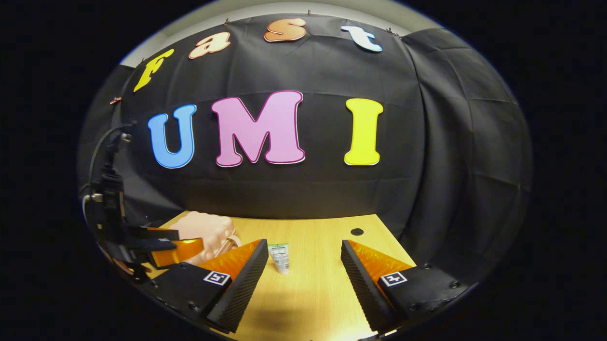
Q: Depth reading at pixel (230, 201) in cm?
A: Approximately 66.1 cm.
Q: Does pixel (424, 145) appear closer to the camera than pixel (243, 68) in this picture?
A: No.
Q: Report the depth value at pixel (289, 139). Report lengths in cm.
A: Looks like 55.1 cm.
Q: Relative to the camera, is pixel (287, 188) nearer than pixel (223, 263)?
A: No.
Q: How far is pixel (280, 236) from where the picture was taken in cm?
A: 57.4 cm or so.
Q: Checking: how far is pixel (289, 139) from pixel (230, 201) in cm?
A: Close to 43.1 cm.
